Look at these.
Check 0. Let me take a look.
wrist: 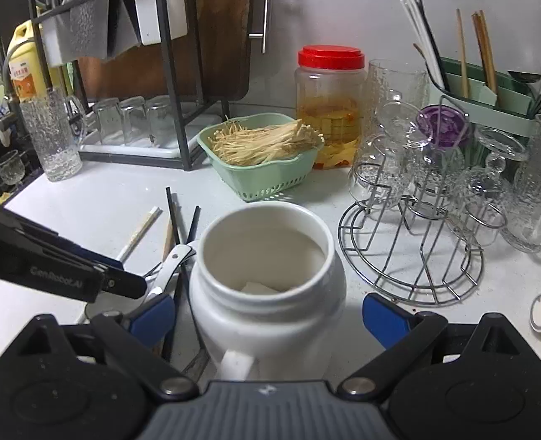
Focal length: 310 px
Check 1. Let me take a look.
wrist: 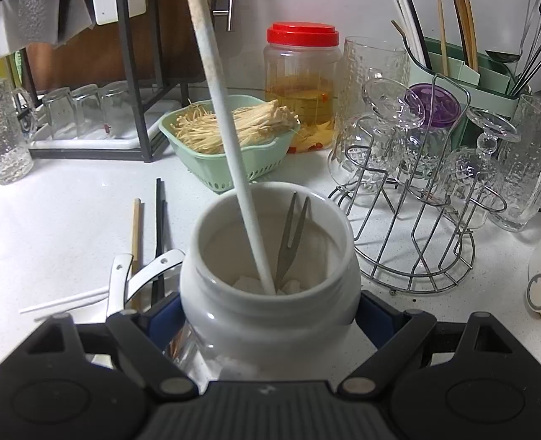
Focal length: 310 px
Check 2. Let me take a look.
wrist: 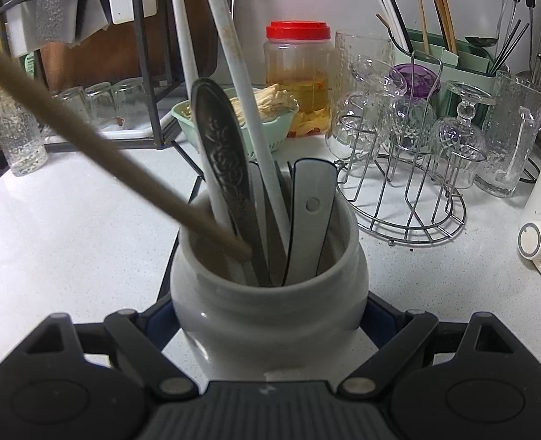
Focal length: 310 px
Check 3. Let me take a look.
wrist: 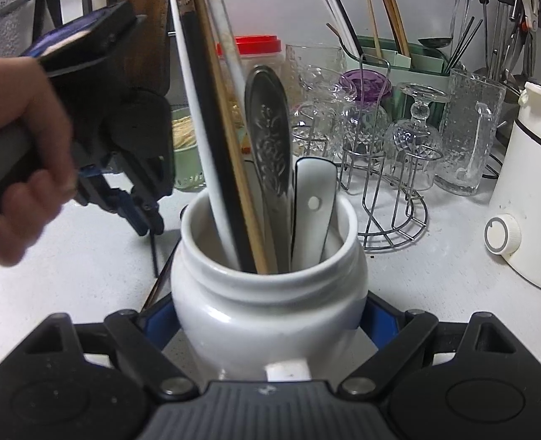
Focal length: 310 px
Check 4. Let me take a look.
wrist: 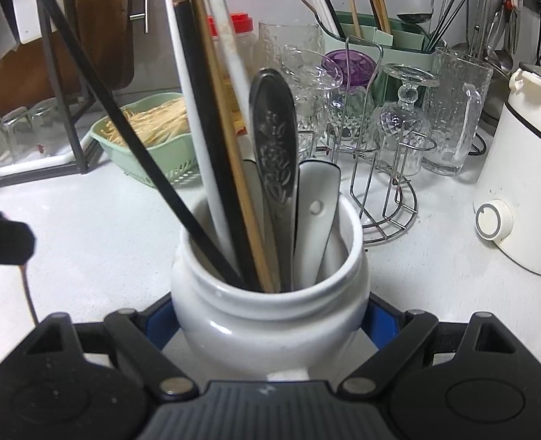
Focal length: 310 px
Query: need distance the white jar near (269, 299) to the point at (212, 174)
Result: The distance from the white jar near (269, 299) to the point at (212, 174) is 0.044 m.
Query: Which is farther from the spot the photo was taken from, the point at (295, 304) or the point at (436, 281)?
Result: Comparing the point at (436, 281) and the point at (295, 304), the more distant object is the point at (436, 281).
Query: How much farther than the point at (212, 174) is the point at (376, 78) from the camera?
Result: Depth-wise, the point at (376, 78) exceeds the point at (212, 174) by 0.175 m.
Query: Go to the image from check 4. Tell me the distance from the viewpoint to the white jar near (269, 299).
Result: The camera is separated from the white jar near (269, 299) by 0.080 m.
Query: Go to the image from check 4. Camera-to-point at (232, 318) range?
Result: The image puts the point at (232, 318) at a depth of 0.084 m.
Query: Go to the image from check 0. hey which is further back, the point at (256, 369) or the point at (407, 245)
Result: Of the point at (256, 369) and the point at (407, 245), the camera is farther from the point at (407, 245).
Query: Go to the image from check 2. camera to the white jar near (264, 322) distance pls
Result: Along the camera's viewing axis, the white jar near (264, 322) is 0.085 m out.
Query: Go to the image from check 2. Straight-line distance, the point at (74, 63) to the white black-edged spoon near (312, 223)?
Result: Measured point to point, the point at (74, 63) and the white black-edged spoon near (312, 223) are 0.575 m apart.
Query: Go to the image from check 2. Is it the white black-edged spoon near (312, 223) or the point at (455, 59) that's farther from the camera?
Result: Given the white black-edged spoon near (312, 223) and the point at (455, 59), the farther one from the lens is the point at (455, 59).
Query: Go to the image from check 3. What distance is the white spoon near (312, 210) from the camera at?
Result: The image puts the white spoon near (312, 210) at a depth of 0.113 m.
